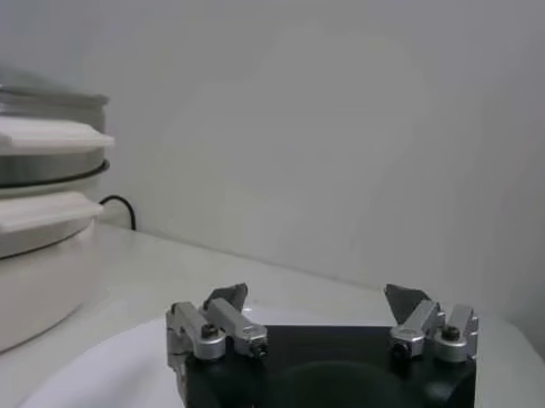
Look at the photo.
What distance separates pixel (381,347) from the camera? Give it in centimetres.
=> Pixel (381,347) appears at a camera distance of 15.0 centimetres.
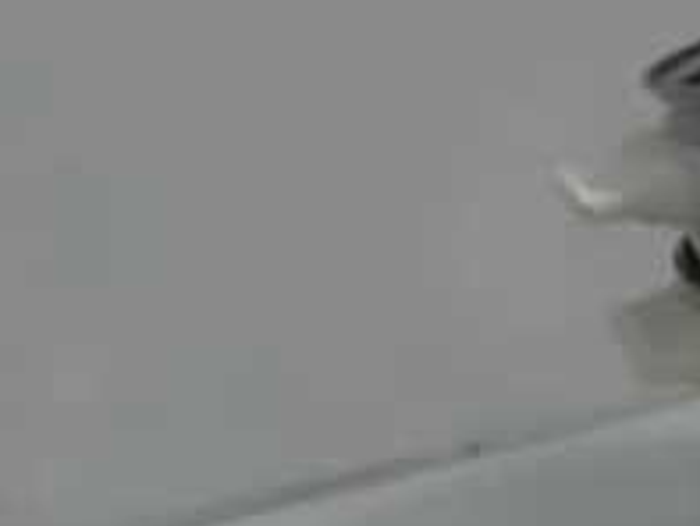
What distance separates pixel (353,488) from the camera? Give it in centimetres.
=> Pixel (353,488) appears at a camera distance of 75.2 centimetres.
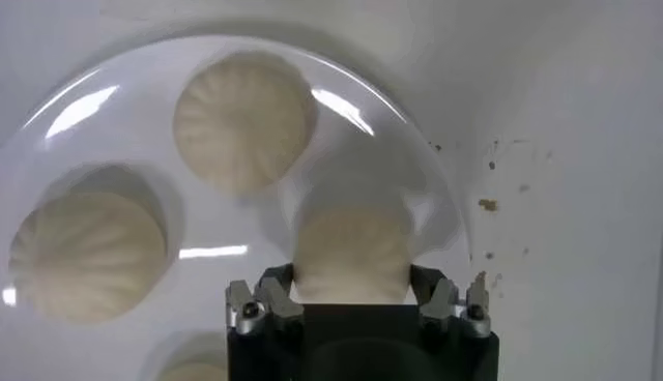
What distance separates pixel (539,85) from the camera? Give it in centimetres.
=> Pixel (539,85) appears at a camera distance of 25.3 centimetres.
